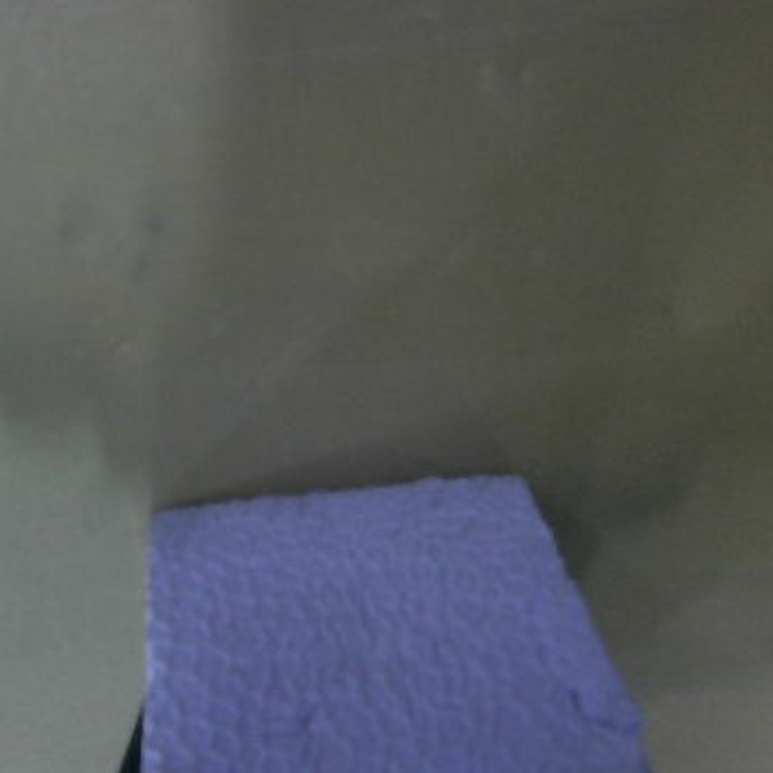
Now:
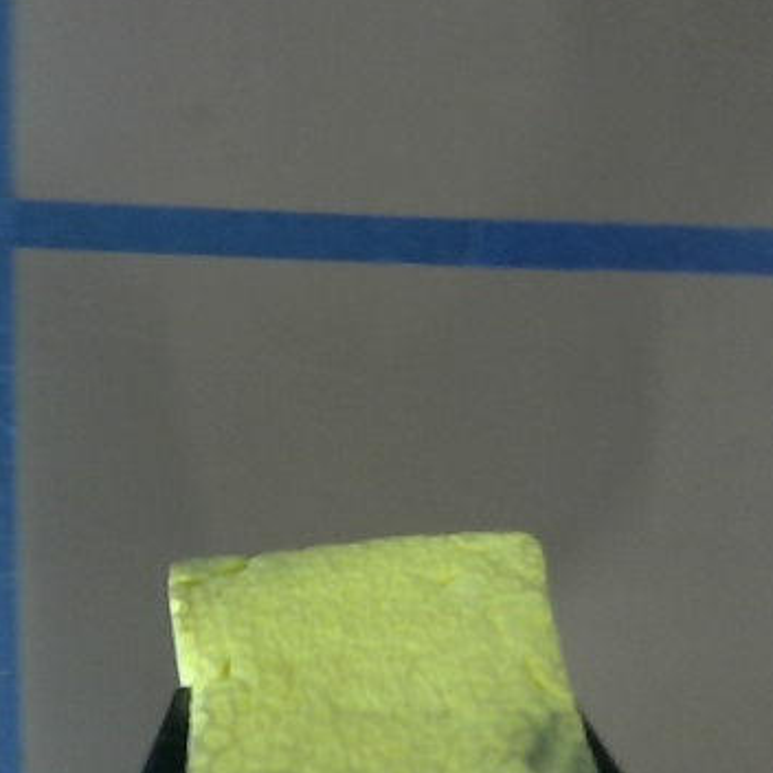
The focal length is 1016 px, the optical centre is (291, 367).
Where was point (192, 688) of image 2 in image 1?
moved
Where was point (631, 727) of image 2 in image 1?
out of view
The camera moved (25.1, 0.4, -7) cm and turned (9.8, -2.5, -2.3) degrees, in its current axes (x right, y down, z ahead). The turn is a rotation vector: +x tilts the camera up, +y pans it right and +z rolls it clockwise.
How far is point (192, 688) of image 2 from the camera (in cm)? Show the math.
Same point in image 1: it moved, so can't triangulate
Depth ~ 13.8 cm
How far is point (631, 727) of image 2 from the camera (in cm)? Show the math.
Same point in image 1: out of view, so can't triangulate
Depth ~ 25.1 cm
